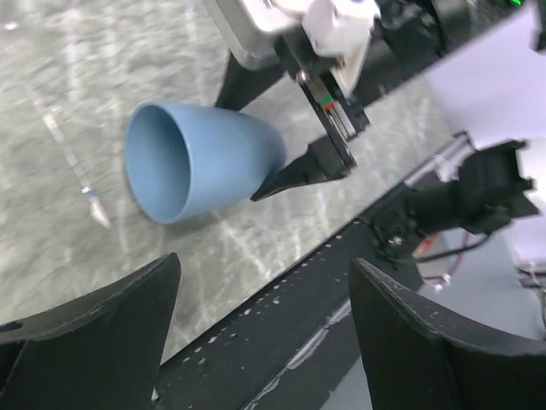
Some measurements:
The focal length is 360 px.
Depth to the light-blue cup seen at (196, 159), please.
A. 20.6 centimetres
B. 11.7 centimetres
A
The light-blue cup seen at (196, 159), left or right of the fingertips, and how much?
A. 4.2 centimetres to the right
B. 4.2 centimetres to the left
B
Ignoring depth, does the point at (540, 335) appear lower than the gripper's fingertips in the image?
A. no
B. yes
B
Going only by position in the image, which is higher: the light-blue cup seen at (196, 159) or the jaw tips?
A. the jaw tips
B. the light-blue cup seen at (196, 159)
B
